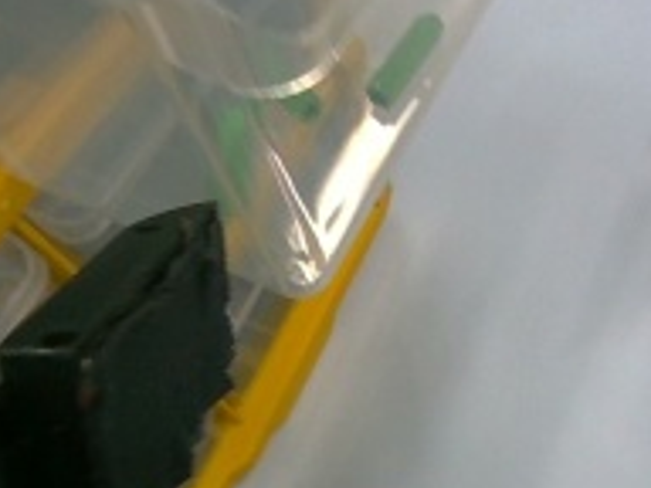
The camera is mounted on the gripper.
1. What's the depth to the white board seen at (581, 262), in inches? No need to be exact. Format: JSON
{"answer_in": 14}
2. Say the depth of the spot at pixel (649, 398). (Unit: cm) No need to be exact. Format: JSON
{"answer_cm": 32}
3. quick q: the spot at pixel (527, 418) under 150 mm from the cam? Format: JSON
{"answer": false}
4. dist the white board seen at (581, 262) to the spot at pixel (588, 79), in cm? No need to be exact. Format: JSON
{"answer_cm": 12}
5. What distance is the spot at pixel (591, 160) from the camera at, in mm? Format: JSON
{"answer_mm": 386}
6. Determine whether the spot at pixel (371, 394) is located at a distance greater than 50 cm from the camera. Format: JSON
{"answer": false}
